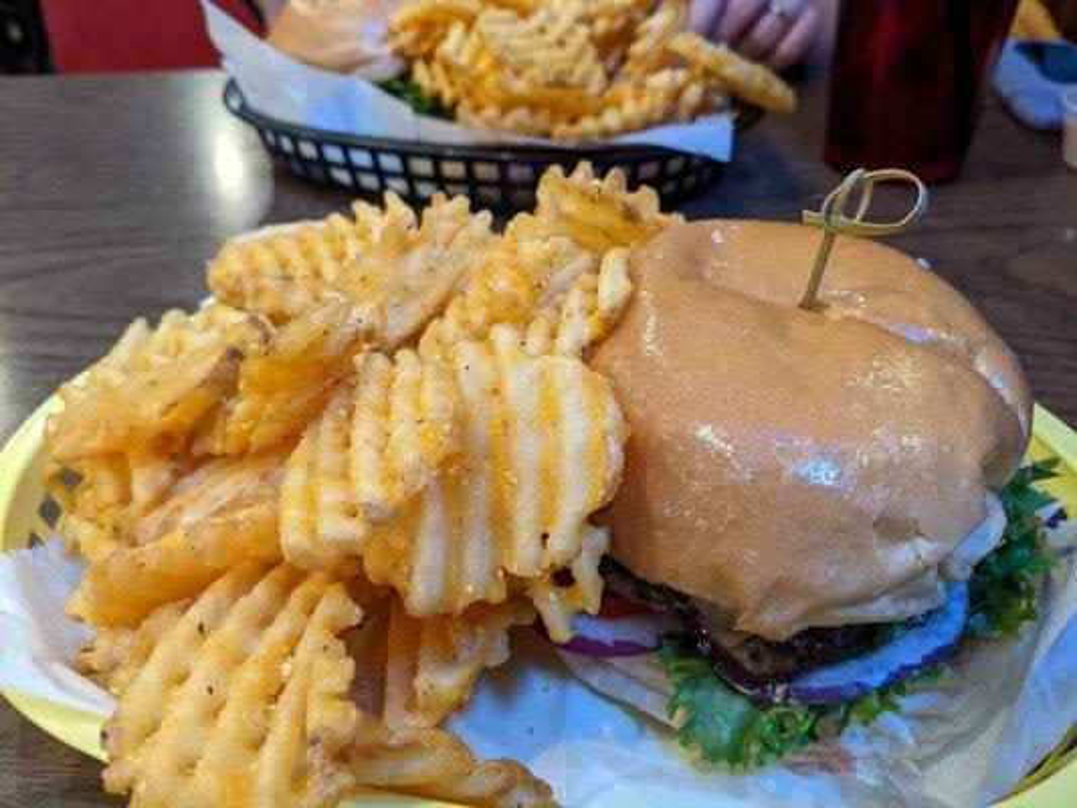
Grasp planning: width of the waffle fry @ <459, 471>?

The waffle fry @ <459, 471>: about 2.5 inches.

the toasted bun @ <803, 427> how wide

4.0 inches

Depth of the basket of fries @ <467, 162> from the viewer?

That's 29.3 inches.

